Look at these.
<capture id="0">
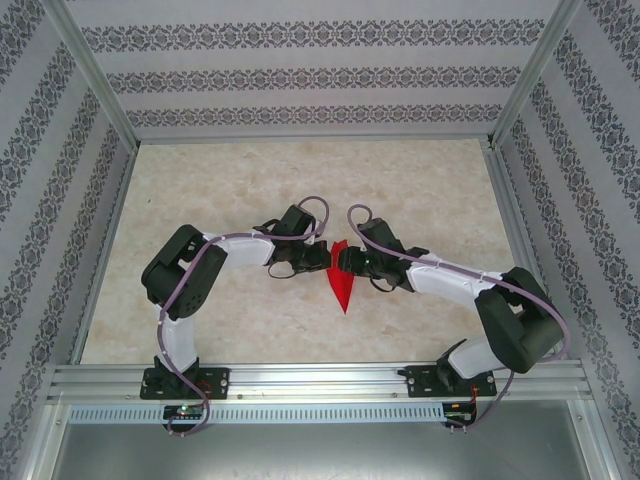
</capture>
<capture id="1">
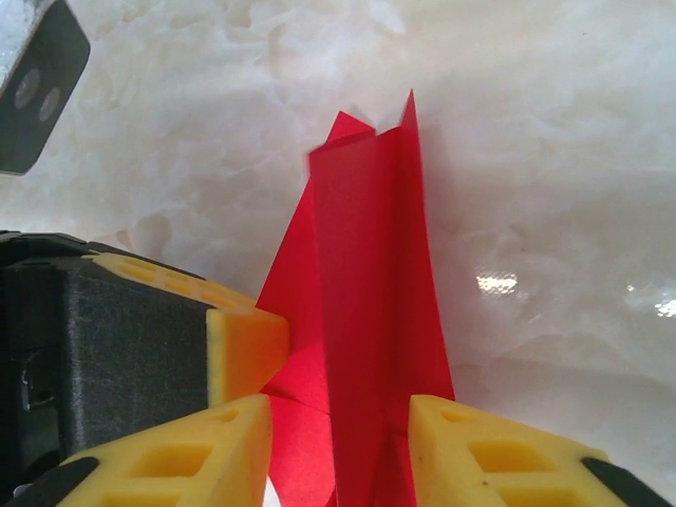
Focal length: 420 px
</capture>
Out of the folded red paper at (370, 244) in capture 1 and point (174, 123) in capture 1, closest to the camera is the folded red paper at (370, 244) in capture 1.
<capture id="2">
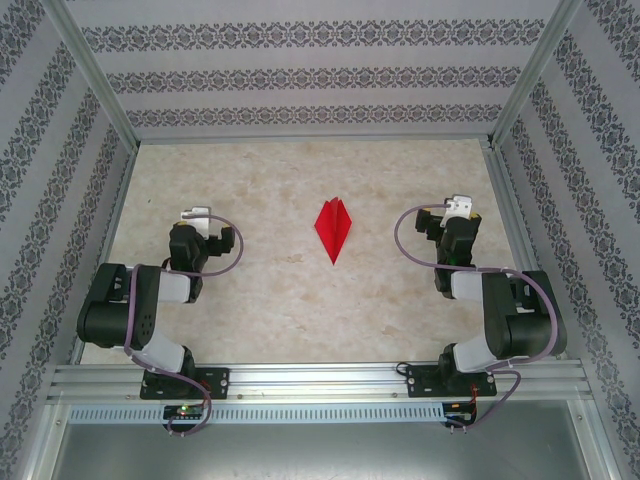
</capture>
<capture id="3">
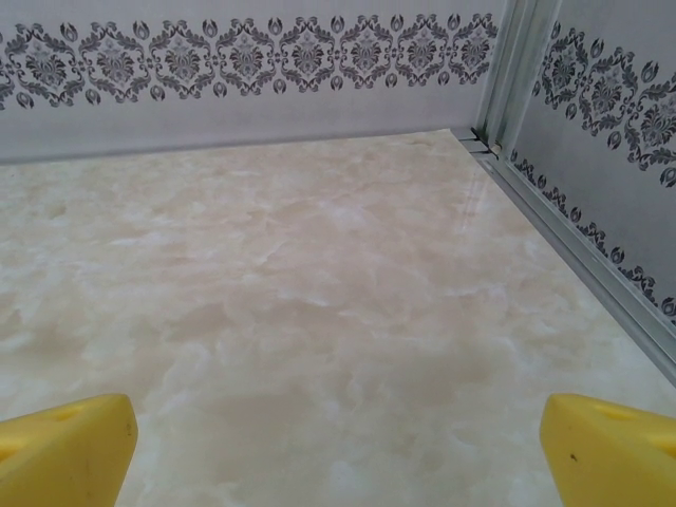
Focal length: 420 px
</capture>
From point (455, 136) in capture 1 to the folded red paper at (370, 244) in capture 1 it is five centimetres.
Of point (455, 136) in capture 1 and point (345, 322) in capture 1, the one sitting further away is point (455, 136) in capture 1.
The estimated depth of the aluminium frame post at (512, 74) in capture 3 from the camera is forty-two centimetres.
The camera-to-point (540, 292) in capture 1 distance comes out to twelve centimetres.
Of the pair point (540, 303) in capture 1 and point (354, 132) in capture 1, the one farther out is point (354, 132) in capture 1.
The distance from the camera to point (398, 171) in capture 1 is thirteen centimetres.
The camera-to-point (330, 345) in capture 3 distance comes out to twenty-three centimetres.
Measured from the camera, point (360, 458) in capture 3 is nineteen centimetres away.
